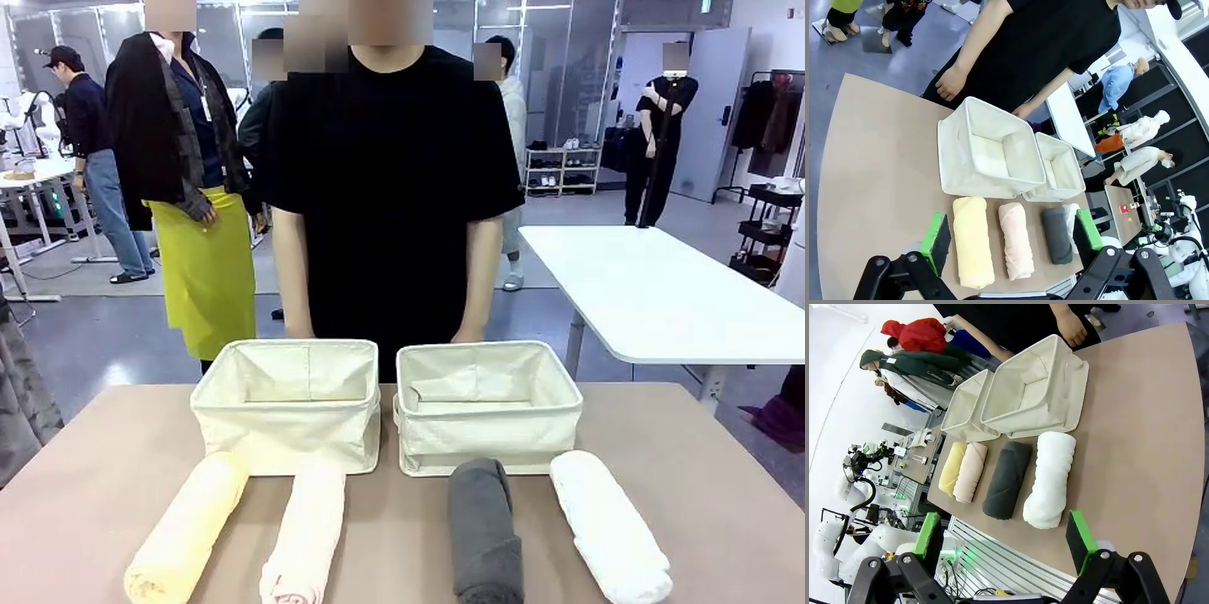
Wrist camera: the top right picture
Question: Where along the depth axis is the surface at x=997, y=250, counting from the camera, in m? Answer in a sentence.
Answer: The range from the camera to the surface at x=997, y=250 is 0.583 m.

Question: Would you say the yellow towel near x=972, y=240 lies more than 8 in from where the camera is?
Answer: Yep.

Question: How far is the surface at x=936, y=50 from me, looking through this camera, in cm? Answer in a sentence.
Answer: The surface at x=936, y=50 appears at a camera distance of 210.2 cm.

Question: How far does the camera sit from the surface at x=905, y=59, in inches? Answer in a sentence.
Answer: Measured from the camera, the surface at x=905, y=59 is 68.2 in away.

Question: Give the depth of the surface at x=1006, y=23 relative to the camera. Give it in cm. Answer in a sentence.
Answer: The surface at x=1006, y=23 appears at a camera distance of 60.8 cm.

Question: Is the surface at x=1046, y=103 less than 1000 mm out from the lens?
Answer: Nope.

